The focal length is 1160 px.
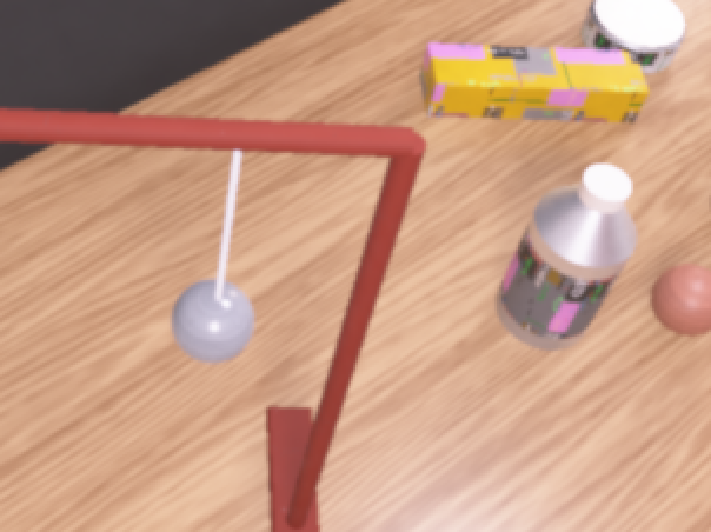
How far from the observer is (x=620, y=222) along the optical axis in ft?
2.556

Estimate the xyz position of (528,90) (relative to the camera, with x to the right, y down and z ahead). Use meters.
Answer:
(0.142, -0.145, 0.969)

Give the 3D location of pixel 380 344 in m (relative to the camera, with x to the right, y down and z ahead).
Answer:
(0.017, 0.056, 0.841)

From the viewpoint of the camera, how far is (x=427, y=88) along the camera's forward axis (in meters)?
0.981

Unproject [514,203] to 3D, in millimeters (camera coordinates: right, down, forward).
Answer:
(125, -50, 941)

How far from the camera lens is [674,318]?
0.862 metres

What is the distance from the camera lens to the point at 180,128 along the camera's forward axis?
43.4cm

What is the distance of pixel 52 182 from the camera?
0.875m

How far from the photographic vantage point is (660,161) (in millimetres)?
995

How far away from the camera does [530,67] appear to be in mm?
981

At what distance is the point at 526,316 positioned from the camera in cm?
84.2

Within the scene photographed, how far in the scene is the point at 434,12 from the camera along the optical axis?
1063mm
